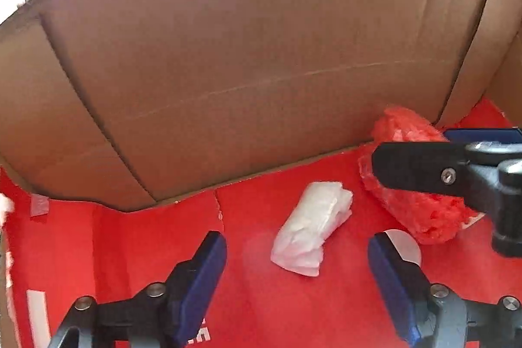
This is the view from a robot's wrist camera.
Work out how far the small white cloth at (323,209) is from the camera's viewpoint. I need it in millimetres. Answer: Estimated at 146mm.
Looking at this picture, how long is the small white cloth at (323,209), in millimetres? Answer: Estimated 58mm.
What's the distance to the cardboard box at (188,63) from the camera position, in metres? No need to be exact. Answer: Somewhere near 0.11m.
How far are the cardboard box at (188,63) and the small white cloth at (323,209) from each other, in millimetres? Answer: It's about 102mm.
